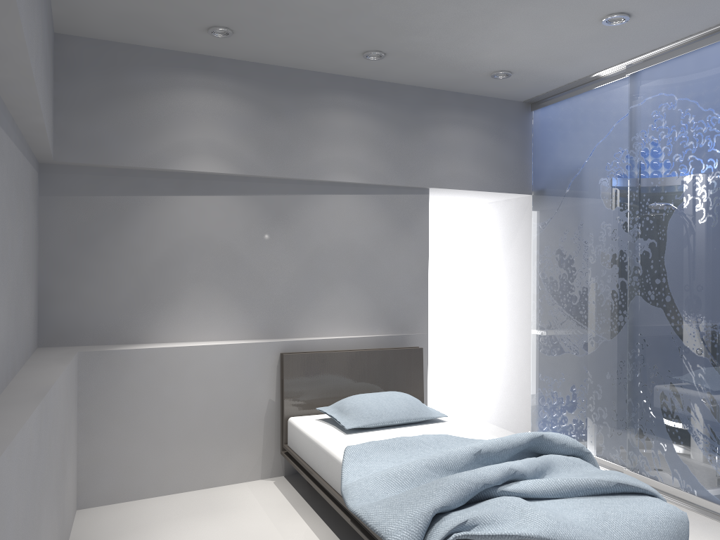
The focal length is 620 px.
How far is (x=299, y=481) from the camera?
405 centimetres

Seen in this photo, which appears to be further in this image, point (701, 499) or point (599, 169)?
point (599, 169)

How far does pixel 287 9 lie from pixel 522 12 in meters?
1.24

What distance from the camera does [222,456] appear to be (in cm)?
395

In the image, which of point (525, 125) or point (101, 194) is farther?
point (525, 125)

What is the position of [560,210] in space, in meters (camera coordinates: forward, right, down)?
(4.75, 1.53, -0.45)

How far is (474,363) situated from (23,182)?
4.16 m

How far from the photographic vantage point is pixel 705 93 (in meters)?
3.59

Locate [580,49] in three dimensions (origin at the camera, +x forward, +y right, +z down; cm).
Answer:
(386, 136, -136)

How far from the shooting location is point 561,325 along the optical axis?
15.5ft

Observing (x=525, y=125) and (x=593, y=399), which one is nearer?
(x=593, y=399)

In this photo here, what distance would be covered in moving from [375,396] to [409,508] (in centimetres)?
171

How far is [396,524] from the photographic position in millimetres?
2156

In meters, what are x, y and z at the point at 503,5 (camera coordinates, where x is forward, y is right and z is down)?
(3.24, 0.74, -1.37)

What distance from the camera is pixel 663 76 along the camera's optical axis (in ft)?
12.7

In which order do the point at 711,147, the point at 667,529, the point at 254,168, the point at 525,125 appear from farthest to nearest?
the point at 525,125 → the point at 254,168 → the point at 711,147 → the point at 667,529

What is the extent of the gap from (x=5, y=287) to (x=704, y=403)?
11.9ft

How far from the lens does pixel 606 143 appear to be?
4.33 metres

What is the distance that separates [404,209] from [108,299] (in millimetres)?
2144

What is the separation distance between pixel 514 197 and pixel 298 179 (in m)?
2.00

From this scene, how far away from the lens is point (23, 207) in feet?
9.77

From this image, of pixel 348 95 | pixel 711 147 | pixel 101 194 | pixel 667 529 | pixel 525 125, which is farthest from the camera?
pixel 525 125

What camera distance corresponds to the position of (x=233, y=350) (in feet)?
13.1
